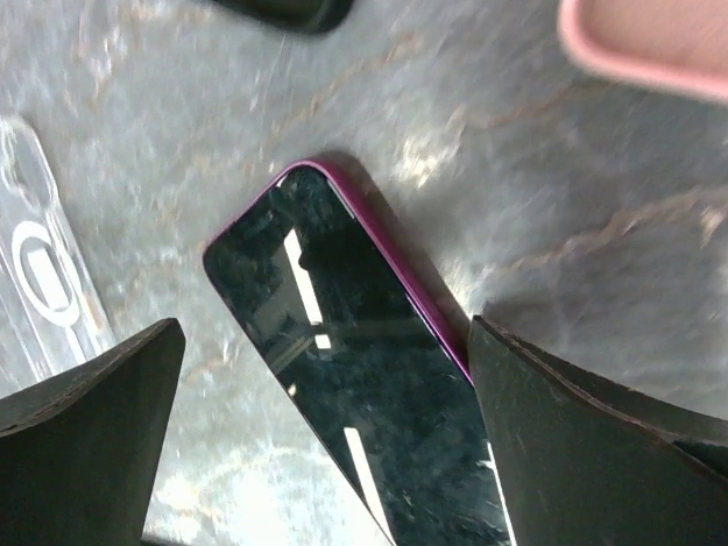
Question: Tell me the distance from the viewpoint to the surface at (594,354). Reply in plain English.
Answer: The surface at (594,354) lies at roughly 14.2 cm from the camera.

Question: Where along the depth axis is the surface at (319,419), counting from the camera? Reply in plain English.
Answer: The surface at (319,419) lies at roughly 18.7 cm from the camera.

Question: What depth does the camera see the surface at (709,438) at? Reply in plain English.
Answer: The surface at (709,438) is at a depth of 6.4 cm.

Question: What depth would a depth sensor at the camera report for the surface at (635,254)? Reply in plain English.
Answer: The surface at (635,254) lies at roughly 13.0 cm from the camera.

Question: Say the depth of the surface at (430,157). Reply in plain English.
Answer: Relative to the camera, the surface at (430,157) sits at a depth of 14.4 cm.

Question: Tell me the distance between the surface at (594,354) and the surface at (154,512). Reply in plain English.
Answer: Straight-line distance, the surface at (594,354) to the surface at (154,512): 26.0 cm.

